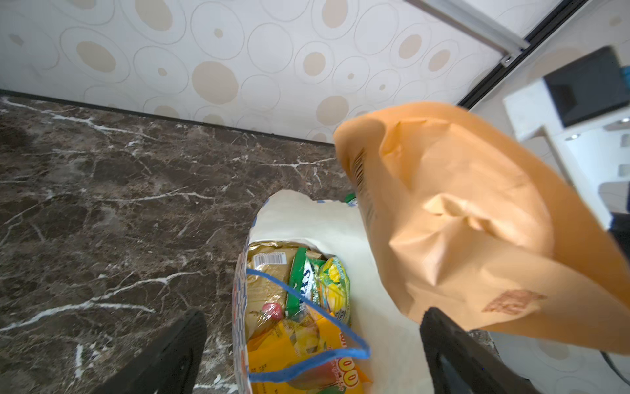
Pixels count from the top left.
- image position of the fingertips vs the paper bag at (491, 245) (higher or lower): lower
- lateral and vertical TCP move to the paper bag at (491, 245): right by 75 mm, then up by 30 mm
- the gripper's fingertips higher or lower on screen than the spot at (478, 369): higher
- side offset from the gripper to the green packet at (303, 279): left by 13 mm
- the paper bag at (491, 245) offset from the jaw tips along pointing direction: 11 mm
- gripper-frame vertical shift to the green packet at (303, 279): down by 214 mm
